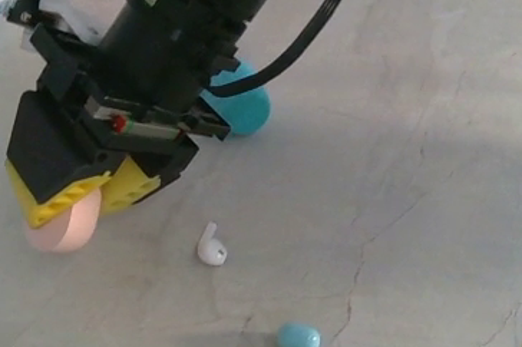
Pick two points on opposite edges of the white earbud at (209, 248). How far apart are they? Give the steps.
Physical size ≈ 2.2 cm
Edge pixels: (203, 233), (217, 266)
Apparent size = √((217 - 203)² + (266 - 233)²) = 36 px
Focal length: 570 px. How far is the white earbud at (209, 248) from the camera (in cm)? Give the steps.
Depth = focal length × physical size / apparent size = 570 × 2.2 / 36 = 34.8 cm
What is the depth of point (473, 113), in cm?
41.6
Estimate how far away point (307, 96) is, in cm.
44.8
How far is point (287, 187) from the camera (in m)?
0.374
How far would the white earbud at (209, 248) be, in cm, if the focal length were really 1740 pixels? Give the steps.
Depth = focal length × physical size / apparent size = 1740 × 2.2 / 36 = 106.3 cm
